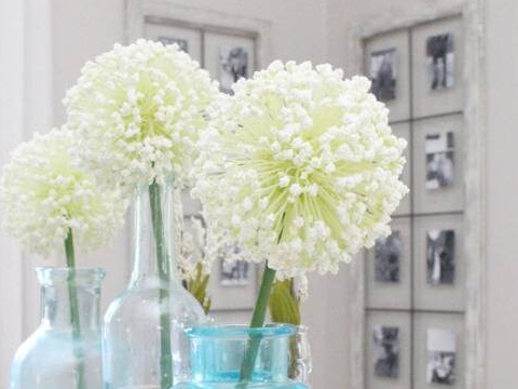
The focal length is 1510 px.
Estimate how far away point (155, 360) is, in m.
1.008
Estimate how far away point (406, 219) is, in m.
2.956
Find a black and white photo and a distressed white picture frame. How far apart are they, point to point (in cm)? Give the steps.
Black and white photo: pixel (440, 61), depth ≈ 284.4 cm
Distressed white picture frame: pixel (473, 219), depth ≈ 275.6 cm
Offset in the image plane ≈ 30.8 cm
Depth offset = 284.4 - 275.6 = 8.8 cm
Distance = √(offset in the image plane² + depth offset²) = √(30.8² + 8.8²) = 32.0 cm
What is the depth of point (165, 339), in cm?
100.6
